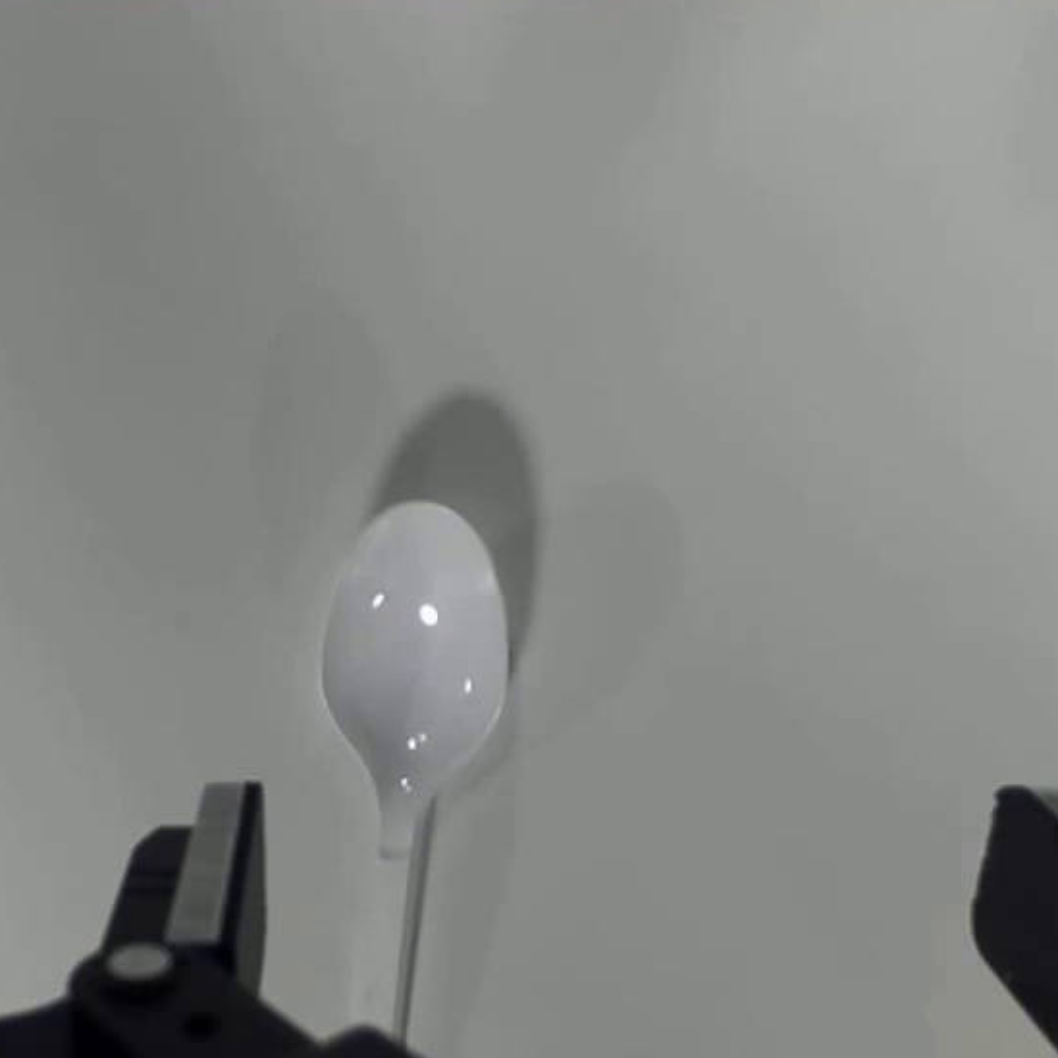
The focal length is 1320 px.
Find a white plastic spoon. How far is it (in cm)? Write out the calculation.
Pixel: (415, 644)
Opposite edges: (415, 502), (415, 964)
Span in the image = 964 − 502 = 462 px
Real span ≈ 9.3 cm
Distance from the camera = focal length × real span / span in the image = 1320 × 9.3 / 462 = 26.6 cm
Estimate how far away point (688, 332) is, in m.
0.250
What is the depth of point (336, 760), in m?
0.265
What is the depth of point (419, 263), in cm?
25.4
